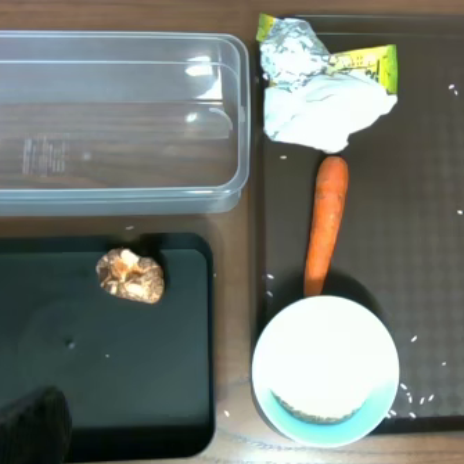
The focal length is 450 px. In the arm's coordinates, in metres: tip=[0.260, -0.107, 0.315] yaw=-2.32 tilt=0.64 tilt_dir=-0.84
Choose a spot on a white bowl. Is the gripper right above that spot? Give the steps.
White bowl: at (316, 316)
Where the gripper would land: (261, 350)
Offset right in the image ≈ 0.045 m
Offset up in the image ≈ 0.028 m
Image right, in the arm's axes = (cos(yaw), sin(yaw)) = (cos(-2.32), sin(-2.32)) = (-0.681, -0.732)
Image up, in the arm's axes = (-sin(yaw), cos(yaw)) = (0.732, -0.681)
Move = offset right * image right + offset up * image up = 0.045 * (-0.681, -0.732) + 0.028 * (0.732, -0.681) = (-0.010, -0.052) m
Target = tip + move = (0.260, -0.107) + (-0.010, -0.052) = (0.250, -0.159) m
Distance to move = sqrt((-0.010)^2 + (-0.052)^2) = 0.053 m
Lined up (within 0.02 m)? 0.053 >= 0.02, so no
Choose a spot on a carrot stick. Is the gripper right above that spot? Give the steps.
Carrot stick: at (331, 184)
Where the gripper would land: (261, 350)
Offset right in the image ≈ 0.061 m
Offset up in the image ≈ 0.147 m
Image right, in the arm's axes = (cos(yaw), sin(yaw)) = (cos(-2.32), sin(-2.32)) = (-0.681, -0.732)
Image up, in the arm's axes = (-sin(yaw), cos(yaw)) = (0.732, -0.681)
Move = offset right * image right + offset up * image up = 0.061 * (-0.681, -0.732) + 0.147 * (0.732, -0.681) = (0.066, -0.145) m
Target = tip + move = (0.260, -0.107) + (0.066, -0.145) = (0.326, -0.252) m
Distance to move = sqrt(0.066^2 + (-0.145)^2) = 0.159 m
Lined up (within 0.02 m)? 0.159 >= 0.02, so no
